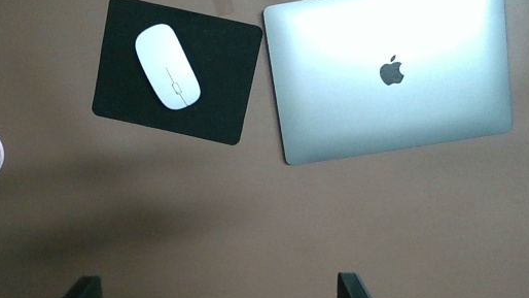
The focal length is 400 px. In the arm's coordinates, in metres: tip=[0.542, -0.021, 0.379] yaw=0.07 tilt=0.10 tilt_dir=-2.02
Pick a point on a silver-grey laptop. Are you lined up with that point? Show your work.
Silver-grey laptop: at (395, 66)
Where the gripper would land: (253, 129)
Error right in the picture ≈ 0.184 m
Error up in the picture ≈ 0.081 m
Picture right, in the arm's axes = (cos(yaw), sin(yaw)) = (cos(0.07), sin(0.07)) = (0.998, 0.070)
Picture up, in the arm's axes = (-sin(yaw), cos(yaw)) = (-0.070, 0.998)
Move = error right × picture right + error up × picture up = 0.184 × (0.998, 0.070) + 0.081 × (-0.070, 0.998) = (0.178, 0.094) m
Target = tip + move = (0.542, -0.021) + (0.178, 0.094) = (0.720, 0.073) m
Distance to move = √(0.178² + 0.094²) = 0.201 m
Lined up (within 0.02 m)? 0.201 ≥ 0.02, so no
